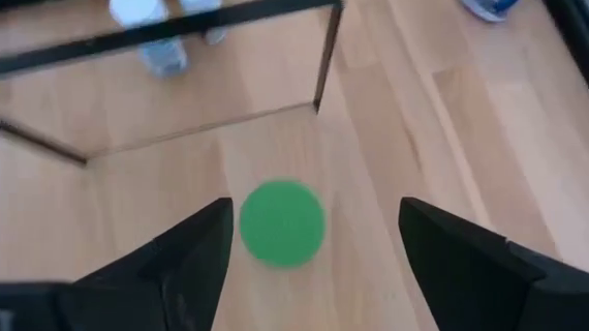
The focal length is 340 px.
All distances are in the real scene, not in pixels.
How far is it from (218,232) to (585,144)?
38.8 cm

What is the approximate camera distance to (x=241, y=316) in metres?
0.249

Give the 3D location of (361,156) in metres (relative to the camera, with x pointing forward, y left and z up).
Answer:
(0.327, -0.064, 0.009)

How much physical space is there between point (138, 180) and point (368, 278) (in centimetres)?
21.3

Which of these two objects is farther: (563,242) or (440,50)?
(440,50)

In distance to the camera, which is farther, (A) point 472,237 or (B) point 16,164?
(B) point 16,164

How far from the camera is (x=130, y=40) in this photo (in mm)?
153

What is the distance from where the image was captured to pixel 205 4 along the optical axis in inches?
12.22

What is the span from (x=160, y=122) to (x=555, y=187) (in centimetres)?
38.4

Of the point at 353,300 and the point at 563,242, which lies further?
the point at 563,242

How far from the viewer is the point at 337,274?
259 mm

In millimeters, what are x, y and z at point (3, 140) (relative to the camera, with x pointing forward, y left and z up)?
(322, 290, 25)

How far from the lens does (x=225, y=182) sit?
272 mm

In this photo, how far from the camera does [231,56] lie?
13.80 inches

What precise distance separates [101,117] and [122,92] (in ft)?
0.107

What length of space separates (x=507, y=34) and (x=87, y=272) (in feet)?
1.575

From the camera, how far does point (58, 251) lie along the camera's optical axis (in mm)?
297

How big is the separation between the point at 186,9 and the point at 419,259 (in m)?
0.313

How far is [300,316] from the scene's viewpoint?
25.1 centimetres

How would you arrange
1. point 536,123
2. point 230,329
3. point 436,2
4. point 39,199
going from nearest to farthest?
point 230,329, point 39,199, point 536,123, point 436,2

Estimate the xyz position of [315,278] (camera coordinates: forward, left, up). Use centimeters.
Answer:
(25.8, -1.6, -8.6)

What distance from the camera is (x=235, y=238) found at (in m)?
0.263

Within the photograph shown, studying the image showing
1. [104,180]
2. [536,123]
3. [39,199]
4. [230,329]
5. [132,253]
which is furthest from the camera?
[536,123]
